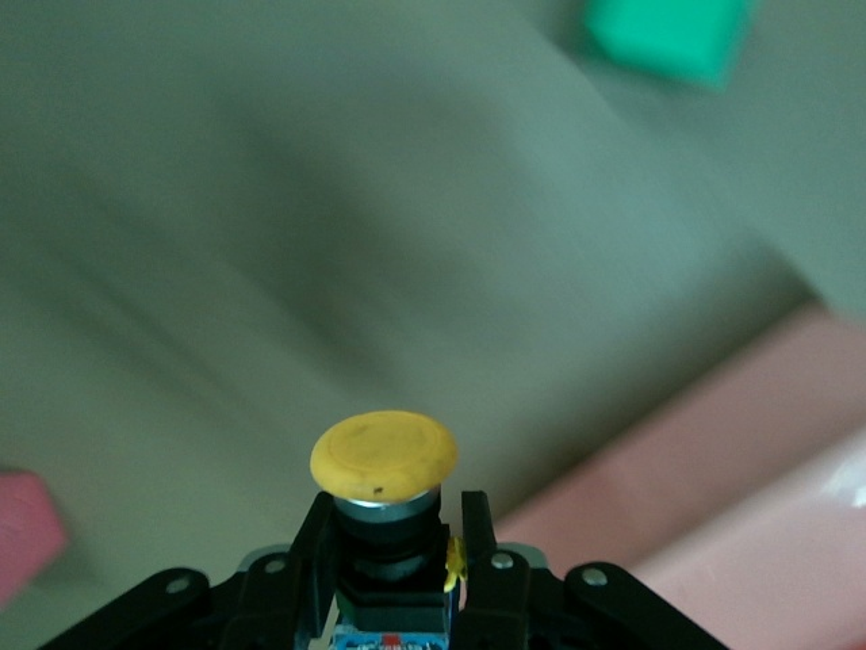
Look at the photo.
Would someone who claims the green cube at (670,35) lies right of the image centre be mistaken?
no
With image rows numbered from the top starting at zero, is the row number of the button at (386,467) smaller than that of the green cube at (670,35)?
no
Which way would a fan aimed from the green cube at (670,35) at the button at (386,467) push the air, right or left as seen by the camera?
left
